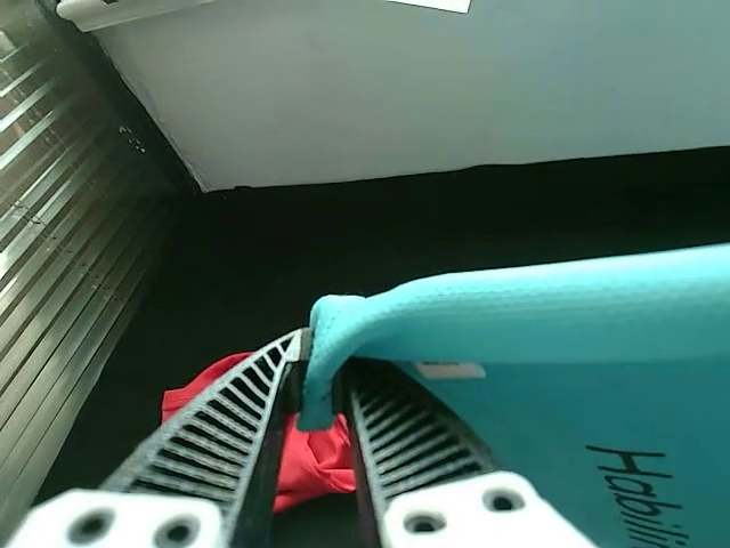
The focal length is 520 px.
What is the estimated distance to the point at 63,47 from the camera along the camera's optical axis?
23.56 inches

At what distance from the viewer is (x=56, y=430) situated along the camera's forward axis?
54.8cm

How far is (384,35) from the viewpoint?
0.559m

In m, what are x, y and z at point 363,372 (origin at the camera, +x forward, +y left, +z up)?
(0.111, -0.002, -0.023)

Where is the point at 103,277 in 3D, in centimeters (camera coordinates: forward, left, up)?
(63.6, 30.4, -1.4)

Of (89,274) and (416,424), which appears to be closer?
(416,424)

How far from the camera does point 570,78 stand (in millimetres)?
543

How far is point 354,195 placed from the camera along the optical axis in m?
0.660

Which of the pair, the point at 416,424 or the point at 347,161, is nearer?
the point at 416,424

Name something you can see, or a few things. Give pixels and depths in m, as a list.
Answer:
- red shirt (309,461): 0.414 m

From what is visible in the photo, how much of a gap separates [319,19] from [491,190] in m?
0.268

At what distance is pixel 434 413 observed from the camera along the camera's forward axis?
3.84 inches

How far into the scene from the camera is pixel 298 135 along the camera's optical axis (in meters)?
0.701

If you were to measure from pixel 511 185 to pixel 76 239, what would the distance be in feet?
1.669

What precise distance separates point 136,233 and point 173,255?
6.7 centimetres

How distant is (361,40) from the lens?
57.0cm

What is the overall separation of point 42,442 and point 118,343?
126 mm

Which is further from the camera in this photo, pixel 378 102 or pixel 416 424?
pixel 378 102
